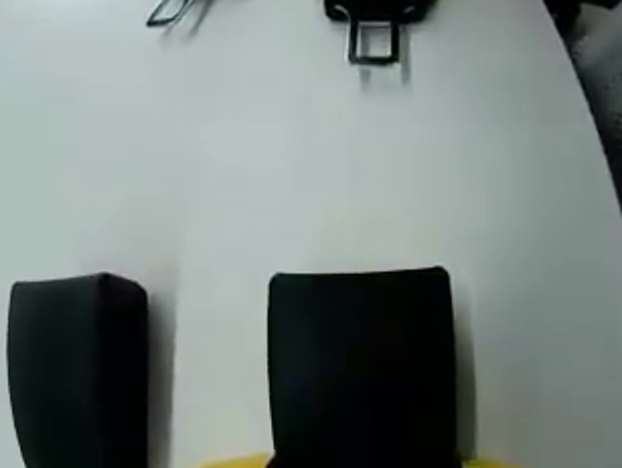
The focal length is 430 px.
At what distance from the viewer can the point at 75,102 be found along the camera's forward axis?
0.654 ft

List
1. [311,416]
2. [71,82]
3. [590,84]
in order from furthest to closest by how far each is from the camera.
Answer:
[71,82]
[590,84]
[311,416]

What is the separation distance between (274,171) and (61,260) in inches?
3.95

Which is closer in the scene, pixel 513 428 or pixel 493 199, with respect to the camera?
pixel 513 428

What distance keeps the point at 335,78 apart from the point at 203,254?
0.091 m

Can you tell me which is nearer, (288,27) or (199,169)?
(199,169)

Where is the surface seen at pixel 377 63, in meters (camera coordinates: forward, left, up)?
(0.172, -0.027, 0.073)

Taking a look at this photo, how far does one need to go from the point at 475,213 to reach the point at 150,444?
0.141 metres

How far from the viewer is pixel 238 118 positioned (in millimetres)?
174

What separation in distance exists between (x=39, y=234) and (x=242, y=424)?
12.8cm

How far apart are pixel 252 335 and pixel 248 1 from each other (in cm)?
17.3

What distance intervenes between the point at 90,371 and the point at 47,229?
8.9 centimetres

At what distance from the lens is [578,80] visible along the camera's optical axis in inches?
6.31

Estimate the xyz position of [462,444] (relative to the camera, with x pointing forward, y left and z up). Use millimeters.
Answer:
(116, -46, -66)

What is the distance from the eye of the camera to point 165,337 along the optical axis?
144 millimetres

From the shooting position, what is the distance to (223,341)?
140mm

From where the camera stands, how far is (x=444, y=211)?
146 millimetres

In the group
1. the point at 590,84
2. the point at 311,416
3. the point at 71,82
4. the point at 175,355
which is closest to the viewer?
the point at 311,416

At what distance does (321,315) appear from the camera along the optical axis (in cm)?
10.8

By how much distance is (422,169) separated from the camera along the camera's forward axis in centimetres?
15.3

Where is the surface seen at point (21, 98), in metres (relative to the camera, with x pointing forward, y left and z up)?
(0.214, 0.183, 0.085)

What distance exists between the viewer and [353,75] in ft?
0.572

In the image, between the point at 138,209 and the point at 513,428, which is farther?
the point at 138,209
